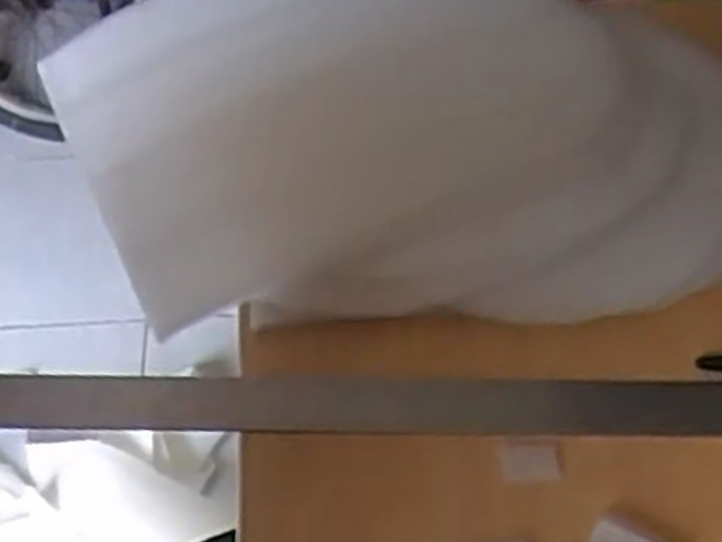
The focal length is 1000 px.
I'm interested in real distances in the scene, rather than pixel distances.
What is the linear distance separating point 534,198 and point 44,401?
245 mm

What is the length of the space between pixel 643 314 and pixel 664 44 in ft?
0.614

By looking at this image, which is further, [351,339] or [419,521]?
[351,339]

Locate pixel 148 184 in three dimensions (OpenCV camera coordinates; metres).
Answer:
(-0.111, -0.045, 0.517)

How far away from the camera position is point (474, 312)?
46.9cm

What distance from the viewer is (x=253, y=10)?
60.1cm

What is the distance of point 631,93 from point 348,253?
18.6cm

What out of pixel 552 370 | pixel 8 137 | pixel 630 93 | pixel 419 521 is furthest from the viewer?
pixel 8 137

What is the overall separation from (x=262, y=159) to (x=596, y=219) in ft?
0.555

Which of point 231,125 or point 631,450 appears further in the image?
point 231,125

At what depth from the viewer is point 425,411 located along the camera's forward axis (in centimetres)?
44.3

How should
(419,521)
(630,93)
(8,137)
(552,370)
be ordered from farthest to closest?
(8,137), (630,93), (552,370), (419,521)

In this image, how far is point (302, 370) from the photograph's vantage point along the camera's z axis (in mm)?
455

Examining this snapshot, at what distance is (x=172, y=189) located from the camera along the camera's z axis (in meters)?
0.514

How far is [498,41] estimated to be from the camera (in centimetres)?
52.1

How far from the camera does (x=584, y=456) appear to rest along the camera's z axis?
42.4cm

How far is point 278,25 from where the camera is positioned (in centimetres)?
58.1

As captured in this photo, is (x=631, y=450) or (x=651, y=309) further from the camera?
(x=651, y=309)

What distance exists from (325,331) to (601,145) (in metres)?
0.165

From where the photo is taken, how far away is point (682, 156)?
1.714 feet

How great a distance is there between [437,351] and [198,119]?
189 millimetres

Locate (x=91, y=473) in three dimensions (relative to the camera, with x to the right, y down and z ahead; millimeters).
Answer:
(-320, 240, 1175)

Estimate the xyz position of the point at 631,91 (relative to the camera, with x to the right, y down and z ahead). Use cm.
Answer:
(14.2, -9.4, 53.0)
